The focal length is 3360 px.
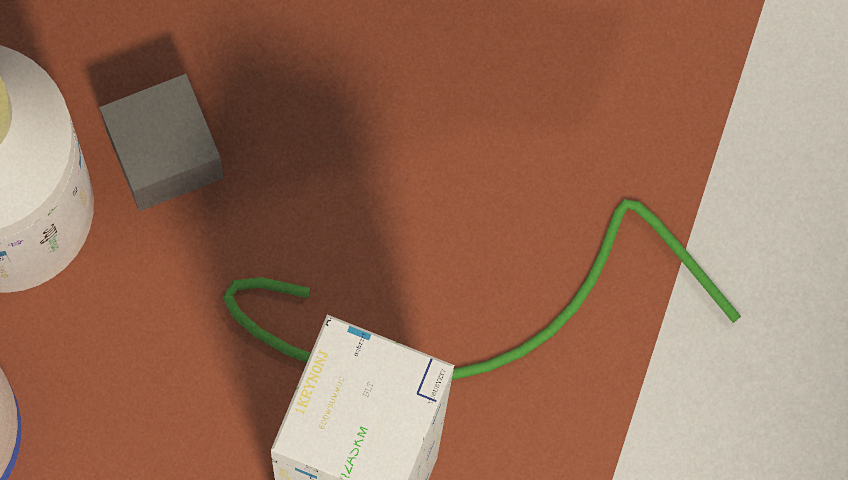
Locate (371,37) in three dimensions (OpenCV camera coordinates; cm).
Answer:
(-1.8, -7.0, 115.9)

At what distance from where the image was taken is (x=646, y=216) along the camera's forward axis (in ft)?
3.754

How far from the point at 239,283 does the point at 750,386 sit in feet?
0.578

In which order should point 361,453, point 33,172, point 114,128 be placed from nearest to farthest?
1. point 361,453
2. point 33,172
3. point 114,128

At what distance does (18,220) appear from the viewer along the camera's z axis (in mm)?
1044

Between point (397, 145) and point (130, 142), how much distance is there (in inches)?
3.73

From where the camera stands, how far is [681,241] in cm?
114.6

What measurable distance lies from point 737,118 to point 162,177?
20.0 cm

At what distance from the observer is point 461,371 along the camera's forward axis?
3.712 ft

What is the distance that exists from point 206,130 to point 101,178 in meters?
0.049

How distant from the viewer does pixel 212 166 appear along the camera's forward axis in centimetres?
112.5

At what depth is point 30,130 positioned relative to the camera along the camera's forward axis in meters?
1.033

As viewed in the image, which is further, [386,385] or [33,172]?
[33,172]

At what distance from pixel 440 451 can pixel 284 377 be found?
0.058 meters

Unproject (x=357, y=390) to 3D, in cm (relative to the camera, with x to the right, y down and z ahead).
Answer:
(-1.9, 4.2, 94.9)

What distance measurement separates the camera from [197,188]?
1.146 metres

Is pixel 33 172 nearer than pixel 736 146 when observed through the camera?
Yes

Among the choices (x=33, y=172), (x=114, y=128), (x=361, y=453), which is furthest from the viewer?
(x=114, y=128)

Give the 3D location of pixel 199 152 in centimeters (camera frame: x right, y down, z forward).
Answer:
(-7.5, -2.9, 111.7)

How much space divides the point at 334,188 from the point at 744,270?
143 mm

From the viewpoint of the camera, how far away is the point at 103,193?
45.08 inches

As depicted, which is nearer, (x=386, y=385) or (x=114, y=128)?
(x=386, y=385)

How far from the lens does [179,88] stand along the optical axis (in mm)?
1121
